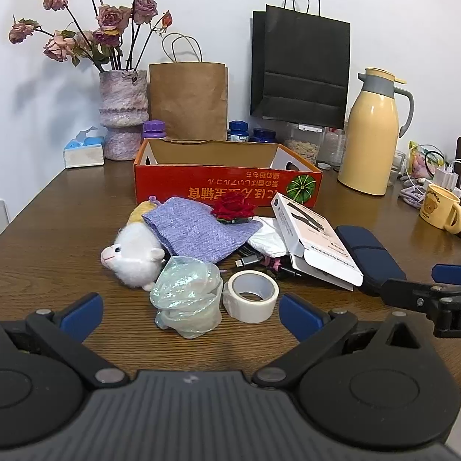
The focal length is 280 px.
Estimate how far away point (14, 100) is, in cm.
67.0
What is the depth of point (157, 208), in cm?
29.4
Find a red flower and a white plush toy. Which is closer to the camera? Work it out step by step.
Red flower: at (233, 206), depth ~ 34.2 cm
White plush toy: at (134, 258), depth ~ 25.9 cm
Comparison: 25.9 < 34.2
Closer: white plush toy
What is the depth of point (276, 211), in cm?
36.3
